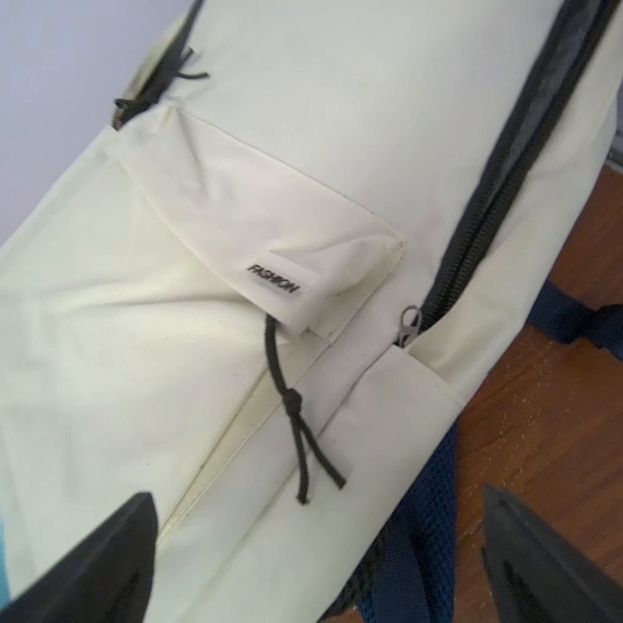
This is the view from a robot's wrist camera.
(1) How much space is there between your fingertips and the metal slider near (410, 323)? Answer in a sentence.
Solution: The gap between the jaw tips and the metal slider near (410, 323) is about 9.2 cm.
